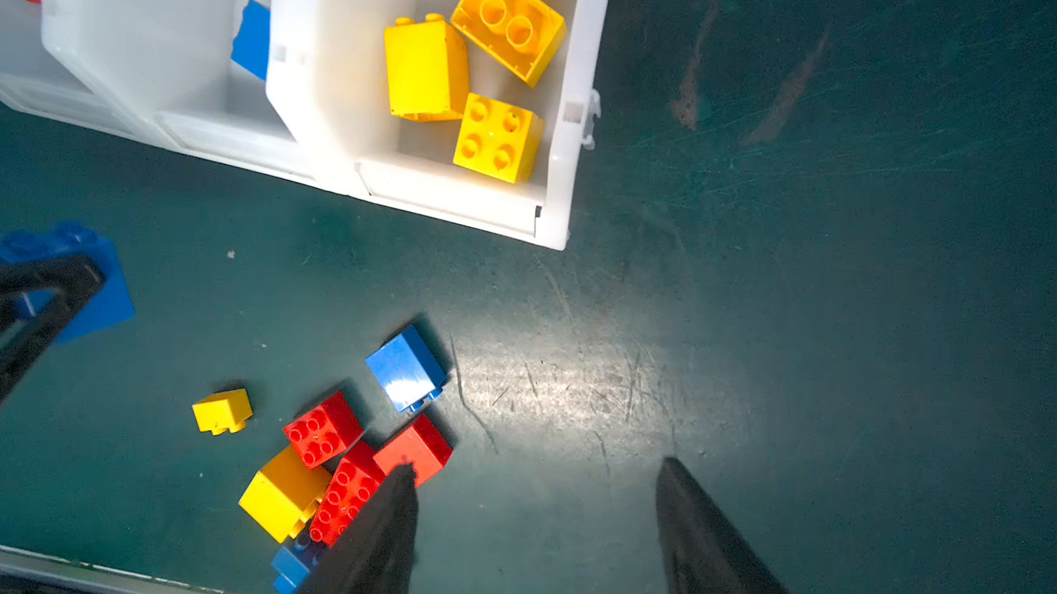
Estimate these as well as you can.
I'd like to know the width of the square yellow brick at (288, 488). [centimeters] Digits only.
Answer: 4.4
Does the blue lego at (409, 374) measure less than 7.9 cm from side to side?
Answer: yes
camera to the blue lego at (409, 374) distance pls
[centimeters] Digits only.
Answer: 24.9
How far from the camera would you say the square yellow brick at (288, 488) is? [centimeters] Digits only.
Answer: 26.6
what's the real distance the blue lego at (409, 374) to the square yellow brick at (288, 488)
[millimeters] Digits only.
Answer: 112
